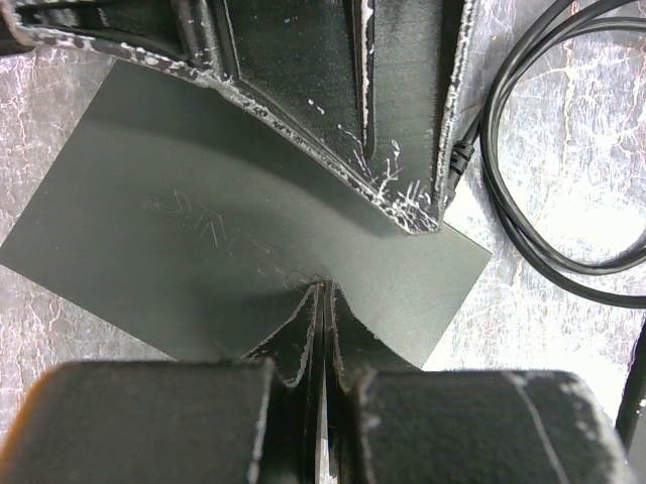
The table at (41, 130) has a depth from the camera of 6.3 in.
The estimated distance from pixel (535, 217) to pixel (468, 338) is 2.6 in.
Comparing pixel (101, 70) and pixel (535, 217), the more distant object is pixel (535, 217).
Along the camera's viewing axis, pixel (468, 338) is 7.4 in out.
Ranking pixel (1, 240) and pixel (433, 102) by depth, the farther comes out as pixel (1, 240).
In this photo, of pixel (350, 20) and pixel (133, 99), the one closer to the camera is pixel (350, 20).
